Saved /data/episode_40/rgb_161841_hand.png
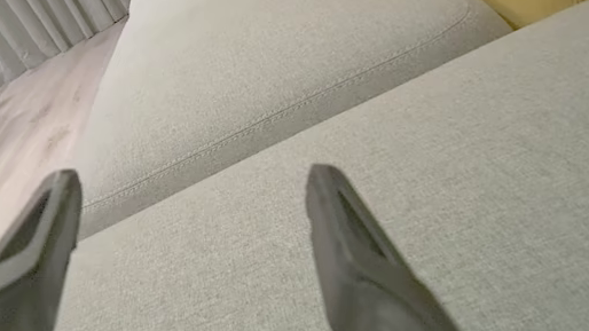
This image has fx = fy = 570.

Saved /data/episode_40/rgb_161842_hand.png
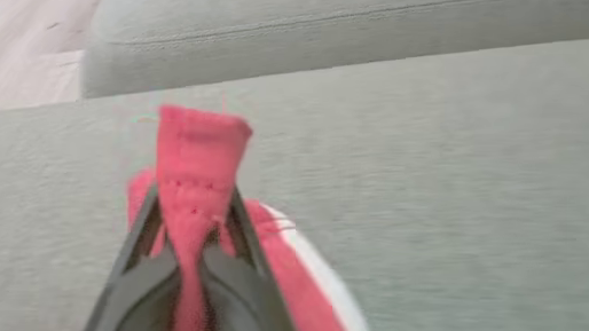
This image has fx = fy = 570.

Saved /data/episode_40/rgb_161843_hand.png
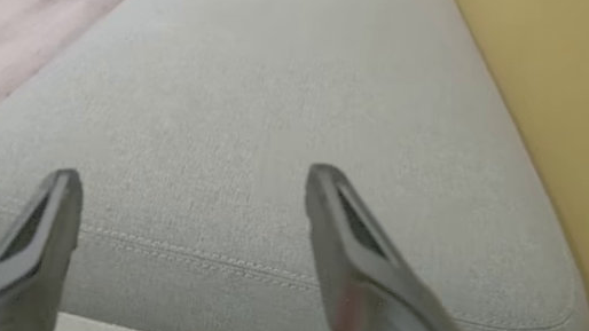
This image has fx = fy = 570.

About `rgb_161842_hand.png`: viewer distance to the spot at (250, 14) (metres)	0.46
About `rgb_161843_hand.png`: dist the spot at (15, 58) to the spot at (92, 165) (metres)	1.07
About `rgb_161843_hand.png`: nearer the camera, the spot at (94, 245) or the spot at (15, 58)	spot at (94, 245)
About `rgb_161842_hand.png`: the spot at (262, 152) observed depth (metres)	0.26
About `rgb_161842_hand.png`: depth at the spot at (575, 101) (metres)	0.27
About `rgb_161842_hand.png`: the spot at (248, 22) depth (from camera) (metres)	0.46
